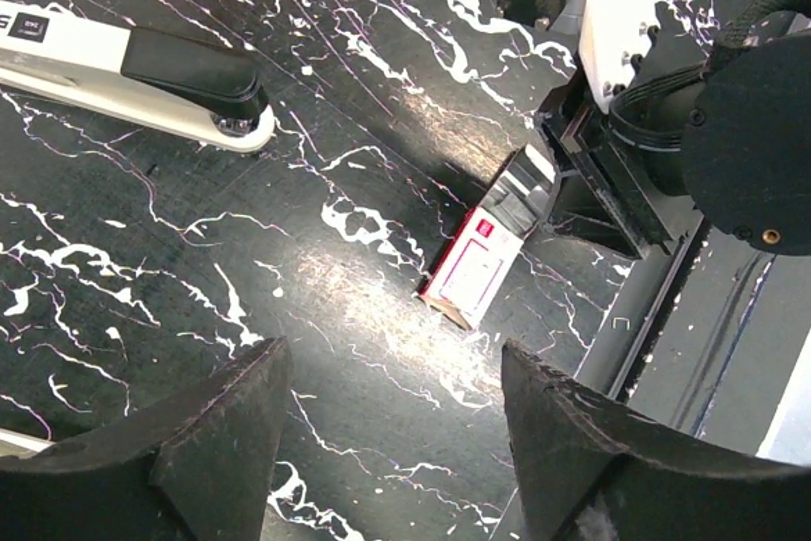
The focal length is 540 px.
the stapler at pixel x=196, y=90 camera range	0.255 m
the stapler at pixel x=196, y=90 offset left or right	0.096 m left
